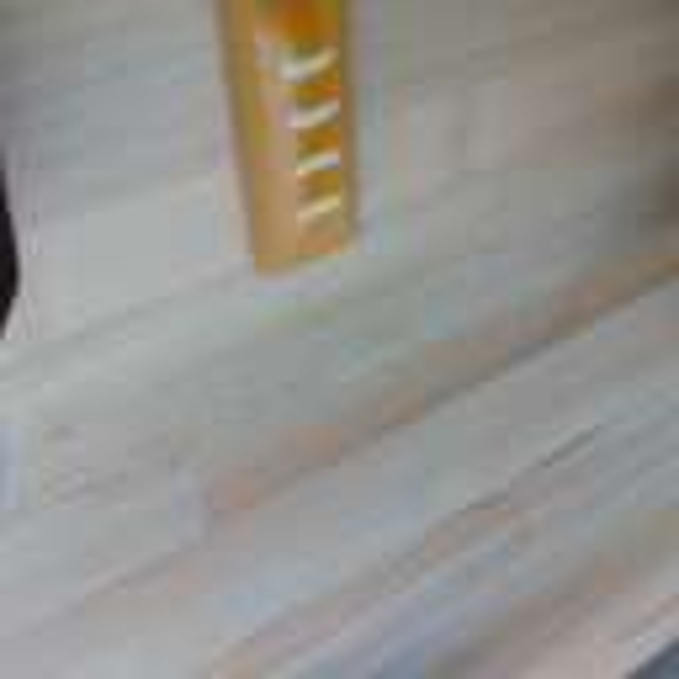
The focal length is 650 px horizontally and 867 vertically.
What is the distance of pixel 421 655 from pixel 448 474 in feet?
0.41

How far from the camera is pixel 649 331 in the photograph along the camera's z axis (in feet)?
1.54

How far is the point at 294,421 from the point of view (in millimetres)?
348

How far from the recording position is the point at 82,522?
31.0 centimetres

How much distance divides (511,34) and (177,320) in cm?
19.1

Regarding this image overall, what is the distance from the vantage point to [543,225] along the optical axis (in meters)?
0.38

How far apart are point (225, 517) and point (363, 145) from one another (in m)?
0.16

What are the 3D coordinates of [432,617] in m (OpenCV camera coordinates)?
(0.066, 0.150, 0.472)

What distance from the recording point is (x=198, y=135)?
0.27 metres

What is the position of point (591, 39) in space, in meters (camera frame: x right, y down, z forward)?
(0.131, -0.117, 0.346)

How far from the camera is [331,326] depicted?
33.6 cm

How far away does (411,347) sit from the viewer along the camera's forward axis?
36.7 cm

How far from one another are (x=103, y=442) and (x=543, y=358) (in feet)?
0.89

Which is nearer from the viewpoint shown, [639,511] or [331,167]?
[331,167]

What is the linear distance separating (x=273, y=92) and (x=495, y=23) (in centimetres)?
12.6

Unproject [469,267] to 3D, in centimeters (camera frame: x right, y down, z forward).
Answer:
(7.2, -2.9, 36.5)

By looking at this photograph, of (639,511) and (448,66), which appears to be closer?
(448,66)

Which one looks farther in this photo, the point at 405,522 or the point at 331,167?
the point at 405,522

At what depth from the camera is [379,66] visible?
11.62 inches

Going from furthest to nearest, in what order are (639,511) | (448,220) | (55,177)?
(639,511)
(448,220)
(55,177)

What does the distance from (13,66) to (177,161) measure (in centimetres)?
6.3

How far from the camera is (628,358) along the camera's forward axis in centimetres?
46.8

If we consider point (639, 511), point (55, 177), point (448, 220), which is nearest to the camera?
point (55, 177)
